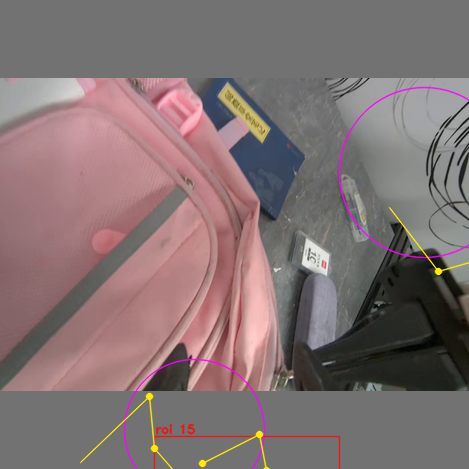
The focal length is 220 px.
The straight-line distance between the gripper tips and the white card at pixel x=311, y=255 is 0.304 metres.
